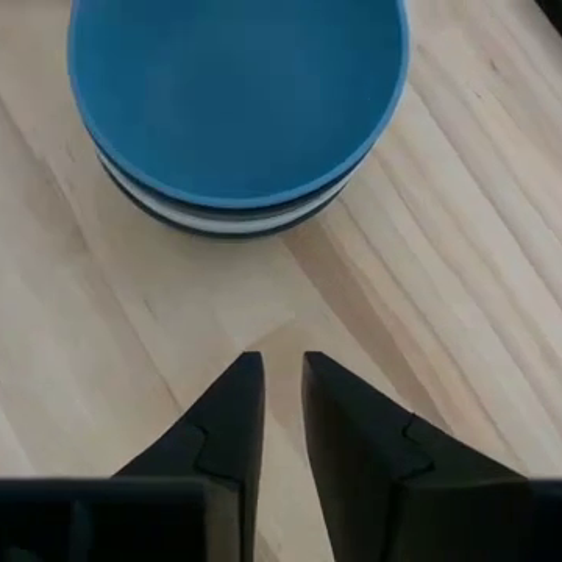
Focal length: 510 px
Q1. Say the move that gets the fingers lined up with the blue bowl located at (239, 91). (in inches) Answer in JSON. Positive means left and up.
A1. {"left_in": 0.5, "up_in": 2.3}

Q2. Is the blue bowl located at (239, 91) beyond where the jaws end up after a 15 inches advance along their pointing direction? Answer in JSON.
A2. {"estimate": false}

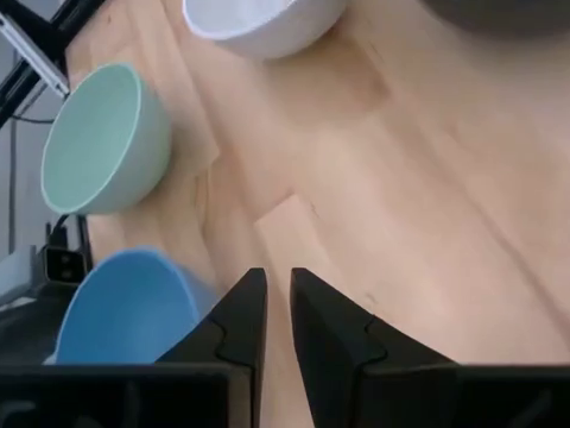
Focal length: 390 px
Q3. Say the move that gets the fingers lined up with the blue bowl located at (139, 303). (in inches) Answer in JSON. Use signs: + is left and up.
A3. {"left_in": 3.8, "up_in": -4.6}

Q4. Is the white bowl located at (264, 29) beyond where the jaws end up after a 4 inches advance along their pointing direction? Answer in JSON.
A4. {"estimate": true}

